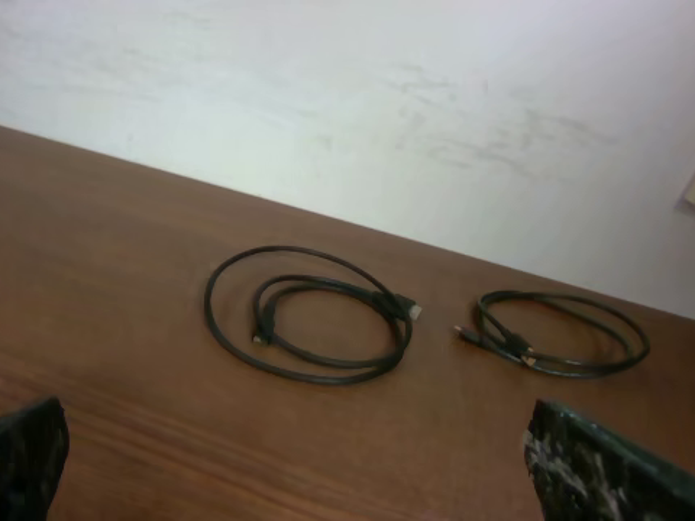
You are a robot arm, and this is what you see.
the spot at 115,481 depth from viewpoint ... 9.8 inches
the spot at 199,442 distance to camera ... 11.2 inches
est. distance the spot at 372,64 to the spot at 414,51 ... 1.9 inches
the spot at 543,355–the spot at 35,248 distance ... 19.1 inches
measured depth of the spot at 372,64 ... 21.6 inches
sensor-to-spot at 478,343 distance ... 18.1 inches
deeper of the spot at 414,51 and the spot at 35,248 ... the spot at 414,51
